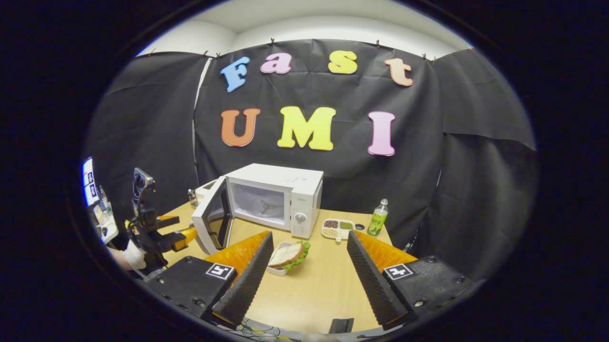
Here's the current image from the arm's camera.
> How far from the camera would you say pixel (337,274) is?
around 40.2 cm
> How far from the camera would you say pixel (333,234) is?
around 62.8 cm
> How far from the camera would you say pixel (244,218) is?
around 67.8 cm
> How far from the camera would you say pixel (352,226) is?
around 69.0 cm
